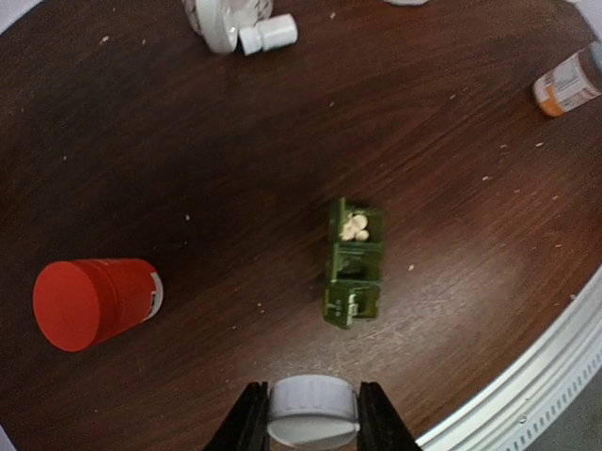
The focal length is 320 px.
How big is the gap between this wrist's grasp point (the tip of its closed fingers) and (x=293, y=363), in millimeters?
167

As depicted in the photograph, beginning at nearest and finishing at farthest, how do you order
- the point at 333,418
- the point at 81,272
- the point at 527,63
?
the point at 333,418, the point at 81,272, the point at 527,63

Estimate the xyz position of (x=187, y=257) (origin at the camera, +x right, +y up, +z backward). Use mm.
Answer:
(-101, -19, -249)

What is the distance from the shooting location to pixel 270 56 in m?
0.269

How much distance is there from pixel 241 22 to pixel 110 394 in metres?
0.364

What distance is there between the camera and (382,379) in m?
0.256

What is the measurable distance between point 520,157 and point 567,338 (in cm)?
22.2

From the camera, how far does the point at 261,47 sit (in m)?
0.255

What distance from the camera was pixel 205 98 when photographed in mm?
261

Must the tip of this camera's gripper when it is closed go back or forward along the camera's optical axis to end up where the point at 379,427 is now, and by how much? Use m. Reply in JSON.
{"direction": "back", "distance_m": 0.024}

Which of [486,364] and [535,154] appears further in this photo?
[535,154]

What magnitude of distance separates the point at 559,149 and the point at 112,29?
1.783 feet

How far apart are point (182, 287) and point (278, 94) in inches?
7.43

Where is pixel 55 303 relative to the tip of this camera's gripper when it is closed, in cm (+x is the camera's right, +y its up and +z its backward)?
(-14.3, 1.4, -4.2)

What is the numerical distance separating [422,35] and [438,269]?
0.253m

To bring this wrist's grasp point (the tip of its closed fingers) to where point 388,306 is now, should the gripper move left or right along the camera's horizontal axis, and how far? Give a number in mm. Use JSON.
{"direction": "right", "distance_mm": 67}

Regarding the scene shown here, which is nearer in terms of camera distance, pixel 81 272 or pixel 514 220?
pixel 81 272

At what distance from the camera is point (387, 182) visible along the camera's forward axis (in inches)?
10.60

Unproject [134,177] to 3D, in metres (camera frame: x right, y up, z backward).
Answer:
(-0.156, 0.051, -0.249)

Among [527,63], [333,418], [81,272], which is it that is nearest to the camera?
[333,418]

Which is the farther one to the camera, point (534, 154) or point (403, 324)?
point (534, 154)

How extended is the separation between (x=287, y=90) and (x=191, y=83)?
9.2 cm

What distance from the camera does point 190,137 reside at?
25.7 cm

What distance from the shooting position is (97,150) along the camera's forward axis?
0.811ft

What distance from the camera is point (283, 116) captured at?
266 millimetres

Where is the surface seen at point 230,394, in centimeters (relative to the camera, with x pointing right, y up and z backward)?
(-6.7, -13.7, -24.3)

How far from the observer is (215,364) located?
0.800ft
